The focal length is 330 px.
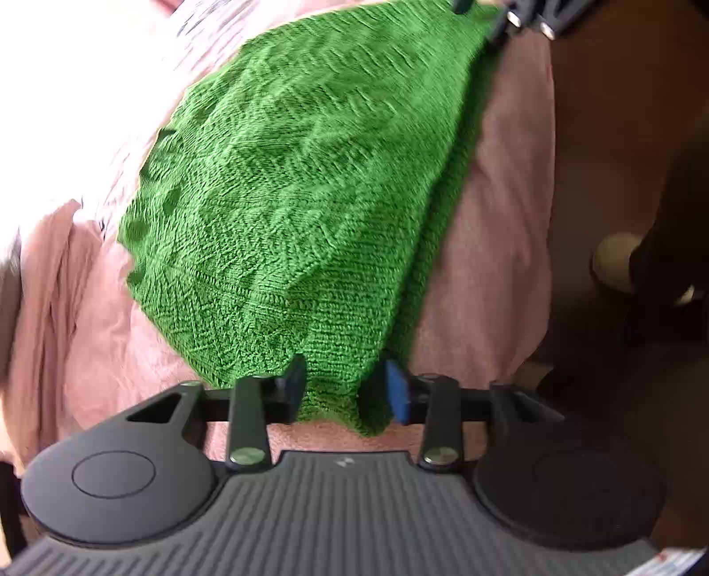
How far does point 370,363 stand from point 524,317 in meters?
0.10

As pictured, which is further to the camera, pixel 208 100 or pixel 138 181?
pixel 138 181

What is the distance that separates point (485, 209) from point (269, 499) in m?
0.18

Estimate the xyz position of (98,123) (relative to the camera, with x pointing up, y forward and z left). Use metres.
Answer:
(0.757, 1.099, 1.163)

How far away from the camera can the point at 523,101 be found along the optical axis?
0.19 m

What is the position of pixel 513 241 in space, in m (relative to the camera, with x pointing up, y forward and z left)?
(0.026, 0.182, -0.103)

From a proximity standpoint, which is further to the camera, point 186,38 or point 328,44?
point 186,38

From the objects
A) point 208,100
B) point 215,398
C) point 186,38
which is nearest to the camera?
point 215,398

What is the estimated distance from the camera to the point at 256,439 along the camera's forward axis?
67 millimetres

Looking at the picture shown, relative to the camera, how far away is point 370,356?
170 millimetres

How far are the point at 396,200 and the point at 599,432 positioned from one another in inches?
6.20

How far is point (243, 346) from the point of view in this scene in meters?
0.23

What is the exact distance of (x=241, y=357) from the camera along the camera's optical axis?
22.6 centimetres

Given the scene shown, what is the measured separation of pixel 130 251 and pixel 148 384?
0.24 m

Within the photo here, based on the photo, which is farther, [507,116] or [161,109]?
[161,109]

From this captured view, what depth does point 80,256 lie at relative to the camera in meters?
0.56

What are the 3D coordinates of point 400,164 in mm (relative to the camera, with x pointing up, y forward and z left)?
(72, 189, -34)

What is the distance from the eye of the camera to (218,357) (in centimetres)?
24.2

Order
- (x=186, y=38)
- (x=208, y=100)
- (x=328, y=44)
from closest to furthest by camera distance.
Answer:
(x=328, y=44) → (x=208, y=100) → (x=186, y=38)

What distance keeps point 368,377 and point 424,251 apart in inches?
2.97

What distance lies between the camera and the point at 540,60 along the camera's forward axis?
0.20 metres

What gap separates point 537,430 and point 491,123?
7.72 inches

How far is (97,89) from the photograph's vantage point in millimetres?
1343
